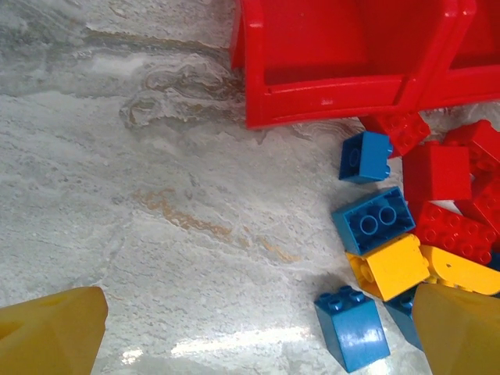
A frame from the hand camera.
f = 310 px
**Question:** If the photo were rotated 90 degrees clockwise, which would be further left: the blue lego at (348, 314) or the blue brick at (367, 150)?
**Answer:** The blue lego

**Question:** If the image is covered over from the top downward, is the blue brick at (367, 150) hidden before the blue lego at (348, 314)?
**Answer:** Yes

